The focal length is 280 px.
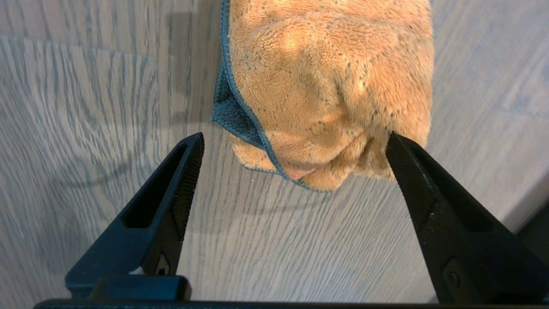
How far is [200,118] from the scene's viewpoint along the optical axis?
0.681 feet

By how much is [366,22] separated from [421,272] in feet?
1.142

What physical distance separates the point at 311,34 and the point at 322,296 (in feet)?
1.097

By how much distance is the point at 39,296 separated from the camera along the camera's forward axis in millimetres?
294

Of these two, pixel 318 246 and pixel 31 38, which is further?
pixel 318 246

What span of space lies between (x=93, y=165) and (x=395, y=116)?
22.2cm

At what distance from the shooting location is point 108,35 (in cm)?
17.1

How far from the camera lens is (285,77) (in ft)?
0.488

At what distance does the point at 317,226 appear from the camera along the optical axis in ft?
0.940

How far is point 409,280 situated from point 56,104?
432 millimetres

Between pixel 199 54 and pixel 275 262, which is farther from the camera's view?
pixel 275 262

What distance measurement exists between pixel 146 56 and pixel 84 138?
8.3 cm

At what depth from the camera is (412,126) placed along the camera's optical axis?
0.134 meters

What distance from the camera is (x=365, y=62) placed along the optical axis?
13.6cm

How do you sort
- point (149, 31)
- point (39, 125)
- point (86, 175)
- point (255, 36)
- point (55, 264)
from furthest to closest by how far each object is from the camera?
point (55, 264) > point (86, 175) > point (39, 125) > point (149, 31) > point (255, 36)

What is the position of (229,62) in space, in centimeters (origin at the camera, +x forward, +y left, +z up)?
(15.5, 2.4, 5.2)

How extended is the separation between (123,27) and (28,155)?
0.129 meters

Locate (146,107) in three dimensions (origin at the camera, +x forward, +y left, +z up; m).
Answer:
(0.198, 0.090, 0.034)

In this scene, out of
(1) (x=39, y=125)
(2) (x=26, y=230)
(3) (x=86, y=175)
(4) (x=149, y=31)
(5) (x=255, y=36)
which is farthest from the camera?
(2) (x=26, y=230)

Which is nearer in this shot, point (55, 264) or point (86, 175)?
point (86, 175)

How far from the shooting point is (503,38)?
0.670ft

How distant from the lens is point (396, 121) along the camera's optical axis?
0.443 ft

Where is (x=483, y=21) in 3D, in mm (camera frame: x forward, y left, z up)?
(196, -155, 96)
